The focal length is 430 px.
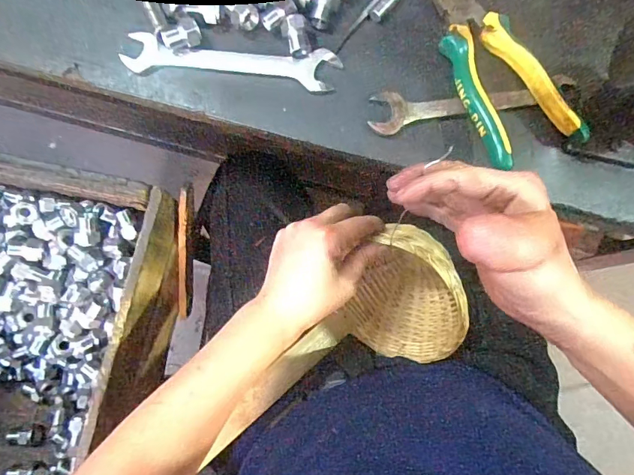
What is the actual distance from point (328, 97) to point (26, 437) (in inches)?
19.36

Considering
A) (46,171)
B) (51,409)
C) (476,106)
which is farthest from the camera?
(51,409)

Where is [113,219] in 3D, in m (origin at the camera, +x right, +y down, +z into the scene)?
(-0.204, -0.018, 0.439)

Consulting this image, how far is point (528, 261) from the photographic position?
23.3 cm

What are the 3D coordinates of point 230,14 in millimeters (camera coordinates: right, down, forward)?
(-72, -188, 366)

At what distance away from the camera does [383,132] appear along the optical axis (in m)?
0.362

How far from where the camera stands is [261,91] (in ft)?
1.226

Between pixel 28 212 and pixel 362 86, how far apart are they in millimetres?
353

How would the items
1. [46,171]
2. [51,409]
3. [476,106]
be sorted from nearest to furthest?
[476,106], [46,171], [51,409]

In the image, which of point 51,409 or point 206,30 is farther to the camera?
point 51,409

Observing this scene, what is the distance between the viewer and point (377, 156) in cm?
36.9

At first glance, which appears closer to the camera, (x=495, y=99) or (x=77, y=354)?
(x=495, y=99)

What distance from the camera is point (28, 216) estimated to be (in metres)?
0.441

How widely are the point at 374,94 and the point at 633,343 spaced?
0.256 metres

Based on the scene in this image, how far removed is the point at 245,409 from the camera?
0.409m

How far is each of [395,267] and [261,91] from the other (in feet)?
0.773

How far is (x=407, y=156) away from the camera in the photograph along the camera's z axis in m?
0.366

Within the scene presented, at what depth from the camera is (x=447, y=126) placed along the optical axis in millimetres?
364

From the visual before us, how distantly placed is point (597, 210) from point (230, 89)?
13.10 inches

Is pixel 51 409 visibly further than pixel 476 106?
Yes

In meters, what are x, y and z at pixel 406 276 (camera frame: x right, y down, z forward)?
(0.101, 0.043, 0.483)

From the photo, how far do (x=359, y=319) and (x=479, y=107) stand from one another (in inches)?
9.43

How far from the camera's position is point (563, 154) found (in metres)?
0.369
